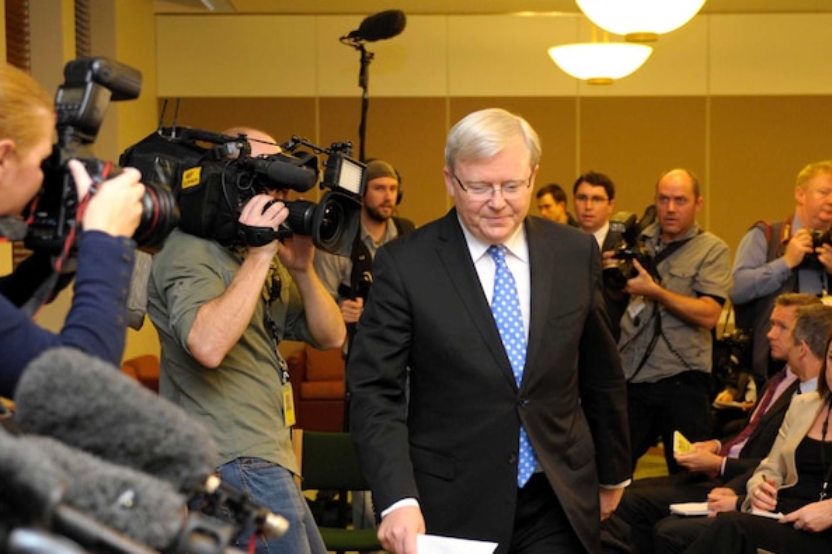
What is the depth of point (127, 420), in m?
1.34
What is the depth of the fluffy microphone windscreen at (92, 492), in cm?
123.2
